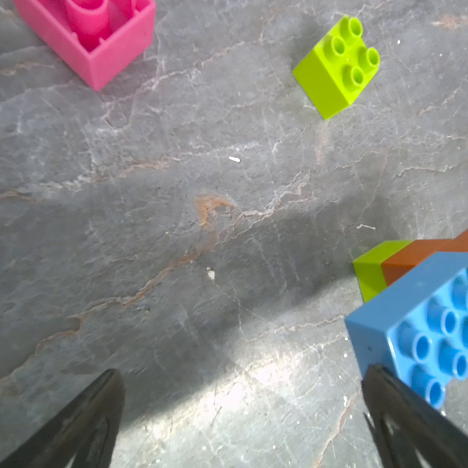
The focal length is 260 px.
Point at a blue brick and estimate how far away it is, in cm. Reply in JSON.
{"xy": [416, 330], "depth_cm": 8.6}
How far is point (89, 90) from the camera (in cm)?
10.3
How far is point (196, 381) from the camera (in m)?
0.117
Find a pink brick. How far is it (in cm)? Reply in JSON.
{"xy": [99, 64], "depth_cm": 8.9}
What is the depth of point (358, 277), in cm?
15.5
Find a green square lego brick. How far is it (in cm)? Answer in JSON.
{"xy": [335, 72], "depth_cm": 12.9}
